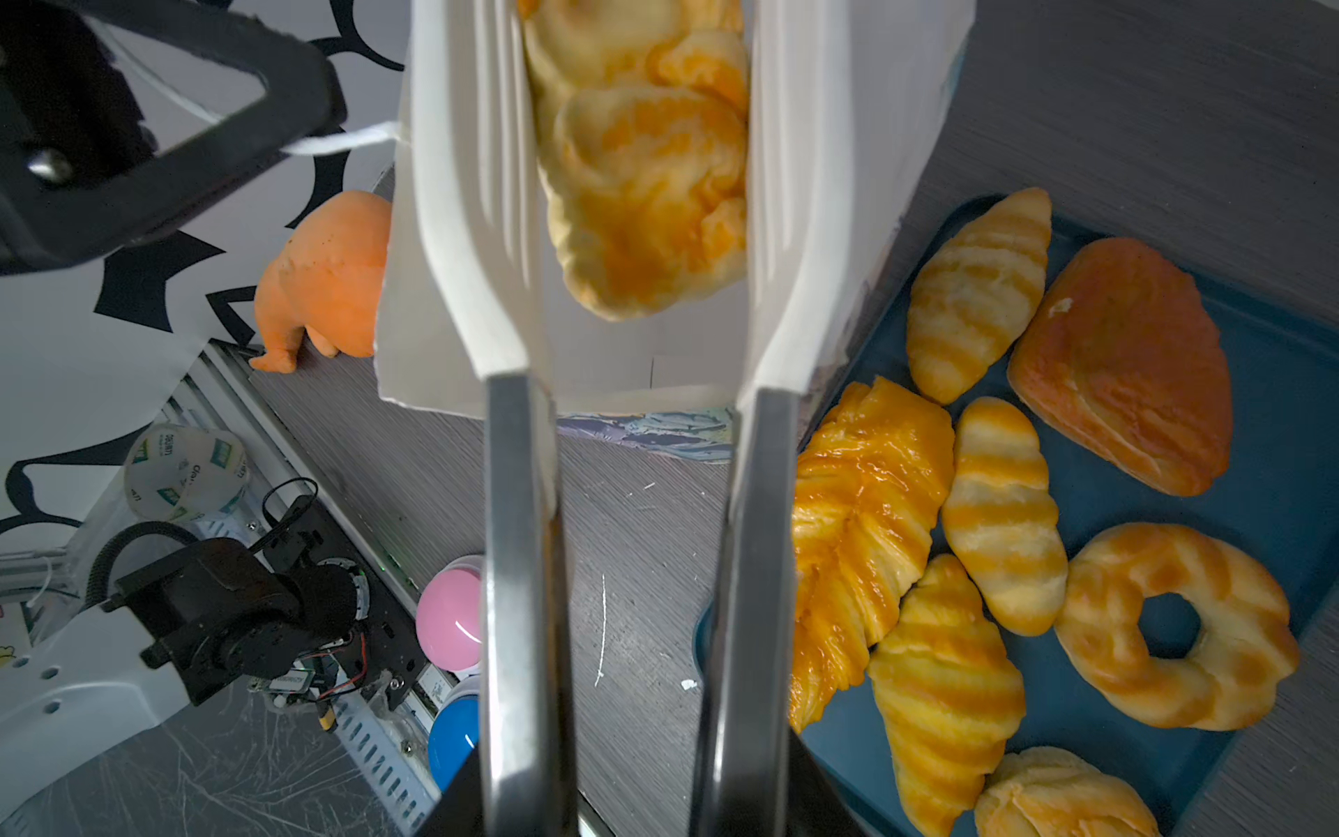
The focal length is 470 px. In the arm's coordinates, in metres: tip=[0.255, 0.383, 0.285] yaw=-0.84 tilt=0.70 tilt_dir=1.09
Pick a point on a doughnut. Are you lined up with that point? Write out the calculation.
Doughnut: pixel (1155, 687)
Where the gripper would land if it went straight down: (633, 691)
Error right in the picture ≈ 0.223 m
Error up in the picture ≈ -0.056 m
Picture right, in the arm's axes = (cos(yaw), sin(yaw)) = (cos(-0.84), sin(-0.84)) = (0.667, -0.745)
Picture up, in the arm's axes = (-sin(yaw), cos(yaw)) = (0.745, 0.667)
Move = error right × picture right + error up × picture up = 0.223 × (0.667, -0.745) + (-0.056) × (0.745, 0.667) = (0.107, -0.203) m
Target = tip + move = (0.255, 0.383) + (0.107, -0.203) = (0.362, 0.180) m
Length of the move = √(0.107² + (-0.203)²) = 0.229 m
Lined up (within 0.02 m)? 0.229 ≥ 0.02, so no
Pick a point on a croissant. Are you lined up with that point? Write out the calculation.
Croissant: pixel (946, 678)
Where the gripper would land if it went straight down: (633, 691)
Error right in the picture ≈ 0.115 m
Error up in the picture ≈ -0.052 m, after correcting for the viewing angle (in raw pixels, the point is above the landing spot)
Picture right, in the arm's axes = (cos(yaw), sin(yaw)) = (cos(-0.84), sin(-0.84)) = (0.667, -0.745)
Picture up, in the arm's axes = (-sin(yaw), cos(yaw)) = (0.745, 0.667)
Move = error right × picture right + error up × picture up = 0.115 × (0.667, -0.745) + (-0.052) × (0.745, 0.667) = (0.038, -0.120) m
Target = tip + move = (0.255, 0.383) + (0.038, -0.120) = (0.293, 0.263) m
Length of the move = √(0.038² + (-0.120)²) = 0.126 m
Lined up (within 0.02 m)? 0.126 ≥ 0.02, so no
